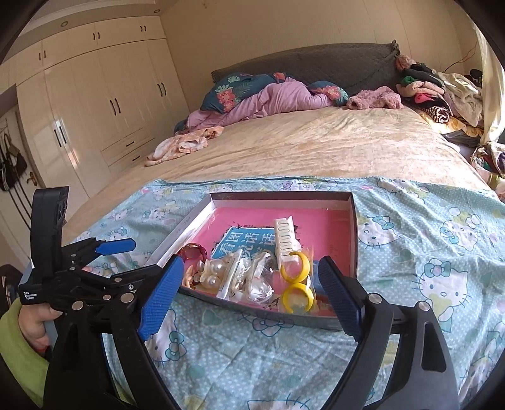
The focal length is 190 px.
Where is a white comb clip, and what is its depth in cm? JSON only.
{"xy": [286, 244], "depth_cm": 24.7}
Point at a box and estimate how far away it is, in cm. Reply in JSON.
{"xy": [323, 217], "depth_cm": 32.4}
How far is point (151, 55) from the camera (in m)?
1.853
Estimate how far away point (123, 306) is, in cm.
6.6
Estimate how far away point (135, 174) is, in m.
1.021
